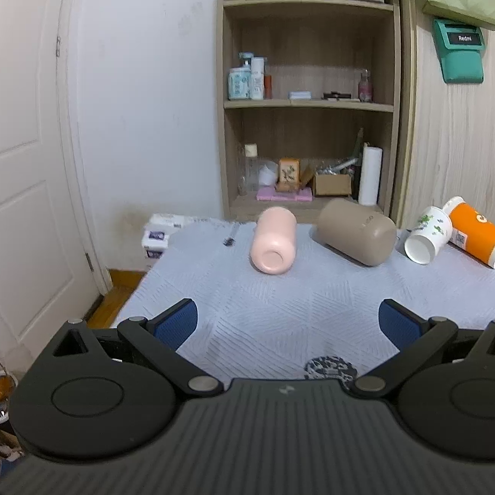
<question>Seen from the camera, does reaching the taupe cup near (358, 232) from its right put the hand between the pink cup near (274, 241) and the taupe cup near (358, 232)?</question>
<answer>no</answer>
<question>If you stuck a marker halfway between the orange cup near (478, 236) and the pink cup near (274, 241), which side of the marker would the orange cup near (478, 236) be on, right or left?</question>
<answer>right</answer>
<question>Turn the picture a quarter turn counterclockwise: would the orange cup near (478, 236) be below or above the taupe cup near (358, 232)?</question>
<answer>above</answer>
